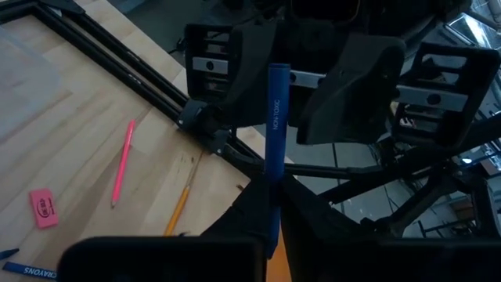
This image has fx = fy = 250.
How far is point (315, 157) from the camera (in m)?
3.172
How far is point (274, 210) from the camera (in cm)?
9.7
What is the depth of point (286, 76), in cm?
9.0
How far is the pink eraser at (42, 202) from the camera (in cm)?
31.6
